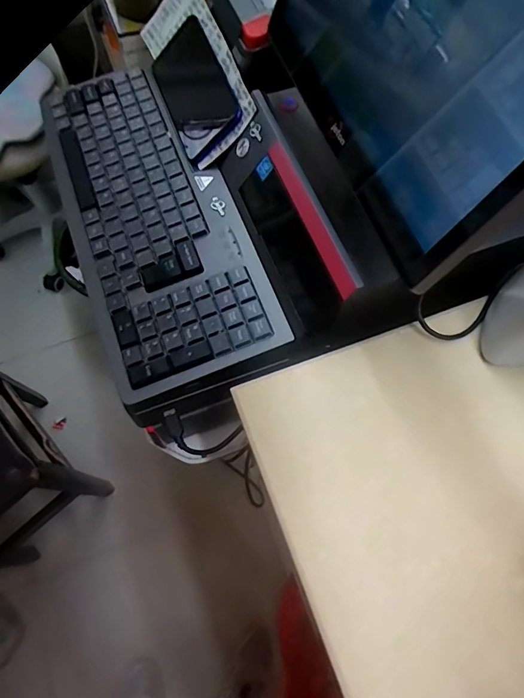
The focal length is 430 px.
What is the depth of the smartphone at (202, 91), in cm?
45.7
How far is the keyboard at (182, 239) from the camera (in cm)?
42.9
